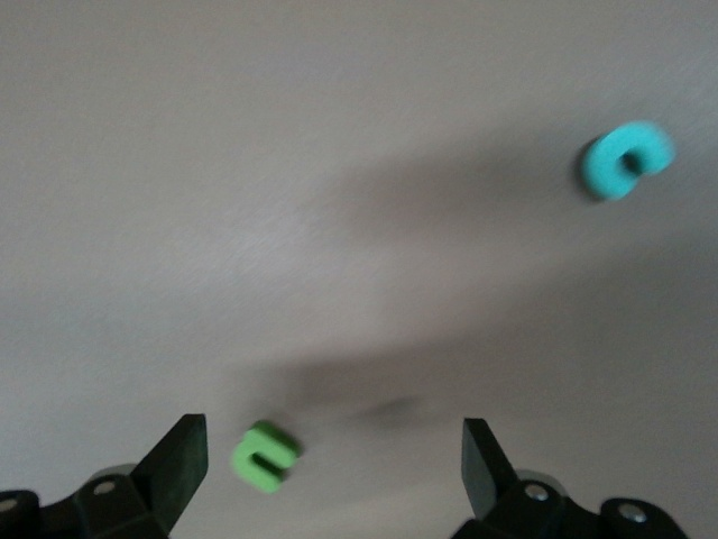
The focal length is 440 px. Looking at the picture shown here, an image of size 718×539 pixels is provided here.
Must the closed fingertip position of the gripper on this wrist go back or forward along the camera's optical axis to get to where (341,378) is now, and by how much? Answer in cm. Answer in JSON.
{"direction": "forward", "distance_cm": 2.4}

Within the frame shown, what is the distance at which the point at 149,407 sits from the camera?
20.1 centimetres

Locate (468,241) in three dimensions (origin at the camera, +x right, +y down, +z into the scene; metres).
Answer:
(0.042, -0.013, 0.175)

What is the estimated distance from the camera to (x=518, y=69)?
16.5 centimetres

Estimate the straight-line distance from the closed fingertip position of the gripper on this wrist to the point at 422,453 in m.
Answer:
0.046

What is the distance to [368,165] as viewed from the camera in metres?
0.176

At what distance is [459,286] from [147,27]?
0.552 feet

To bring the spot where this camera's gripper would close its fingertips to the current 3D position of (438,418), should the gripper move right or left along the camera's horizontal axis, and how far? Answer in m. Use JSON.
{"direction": "right", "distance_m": 0.043}

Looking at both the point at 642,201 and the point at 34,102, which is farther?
the point at 34,102

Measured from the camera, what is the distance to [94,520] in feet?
0.297

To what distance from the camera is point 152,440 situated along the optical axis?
203 mm

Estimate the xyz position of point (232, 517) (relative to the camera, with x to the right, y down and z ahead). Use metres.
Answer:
(-0.061, 0.114, 0.203)

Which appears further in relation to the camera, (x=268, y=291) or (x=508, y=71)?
(x=268, y=291)

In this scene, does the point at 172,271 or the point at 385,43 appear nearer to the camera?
the point at 385,43

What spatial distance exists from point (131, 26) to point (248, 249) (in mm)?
105

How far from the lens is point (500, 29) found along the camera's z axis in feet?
0.538

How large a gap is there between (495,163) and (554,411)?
104mm

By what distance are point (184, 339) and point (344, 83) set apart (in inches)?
5.11

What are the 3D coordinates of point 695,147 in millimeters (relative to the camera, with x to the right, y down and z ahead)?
(124, -47, 161)

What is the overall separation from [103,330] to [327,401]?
0.108 metres

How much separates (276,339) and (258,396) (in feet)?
0.092

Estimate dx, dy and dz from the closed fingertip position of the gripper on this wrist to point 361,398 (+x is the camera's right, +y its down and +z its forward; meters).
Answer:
(0.010, -0.009, 0.024)

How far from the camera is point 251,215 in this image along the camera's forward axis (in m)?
0.184

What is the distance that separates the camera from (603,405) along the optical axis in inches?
6.95

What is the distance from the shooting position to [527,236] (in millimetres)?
172
